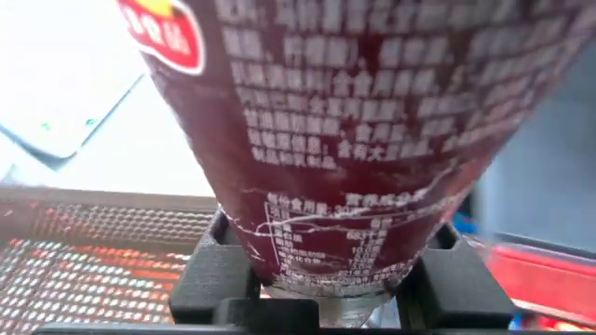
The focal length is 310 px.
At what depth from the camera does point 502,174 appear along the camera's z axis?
0.720ft
